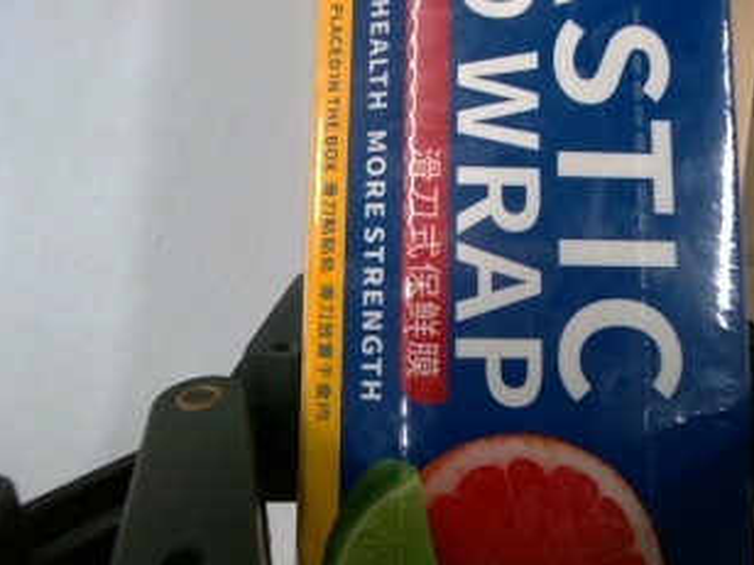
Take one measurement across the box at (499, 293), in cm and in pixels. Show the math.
Real span ≈ 5.6 cm
Edge pixels: (307, 293), (740, 293)
Span in pixels = 740 - 307 = 433 px
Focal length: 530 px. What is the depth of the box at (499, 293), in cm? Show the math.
Distance = focal length * real span / span in pixels = 530 * 5.6 / 433 = 6.9 cm
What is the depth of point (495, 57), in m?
0.071
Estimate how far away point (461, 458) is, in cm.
6.6
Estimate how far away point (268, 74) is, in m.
0.166
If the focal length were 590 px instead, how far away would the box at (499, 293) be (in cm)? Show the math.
Distance = focal length * real span / span in pixels = 590 * 5.6 / 433 = 7.6 cm
